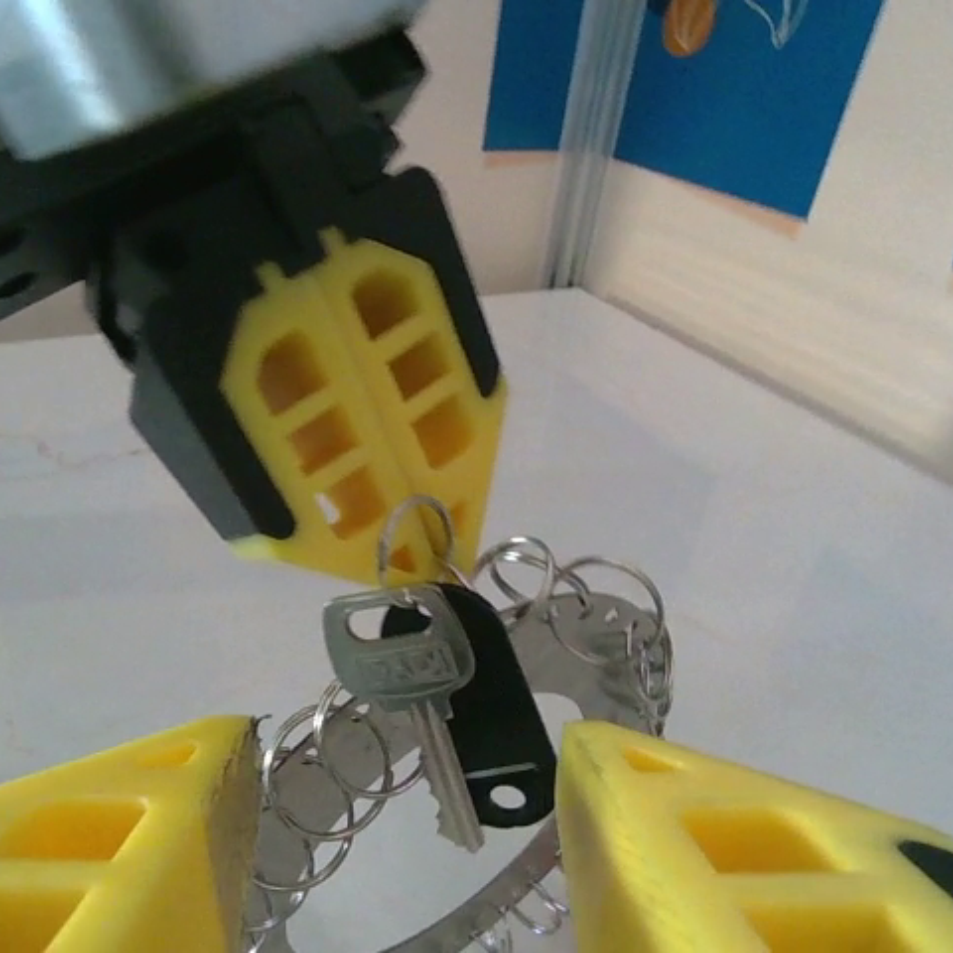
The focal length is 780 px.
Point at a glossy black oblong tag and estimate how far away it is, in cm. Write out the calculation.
Location: (487, 721)
Edge pixels: (453, 716), (528, 690)
Apparent size = sqrt((528 - 453)**2 + (716 - 690)**2) = 79 px
True size ~ 1.4 cm
Distance = focal length * true size / apparent size = 780 * 1.4 / 79 = 13.8 cm
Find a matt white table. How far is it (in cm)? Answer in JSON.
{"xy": [8, 558], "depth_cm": 39.4}
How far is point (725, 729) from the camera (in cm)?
33.7
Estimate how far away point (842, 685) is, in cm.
36.6
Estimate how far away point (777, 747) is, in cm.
33.1
